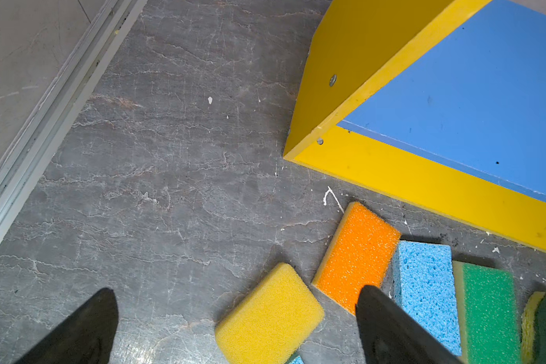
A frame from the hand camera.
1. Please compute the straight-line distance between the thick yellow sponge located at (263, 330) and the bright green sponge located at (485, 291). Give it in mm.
292 millimetres
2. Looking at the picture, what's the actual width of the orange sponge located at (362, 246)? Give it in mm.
76 millimetres
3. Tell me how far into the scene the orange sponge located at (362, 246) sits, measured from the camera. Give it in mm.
331 millimetres
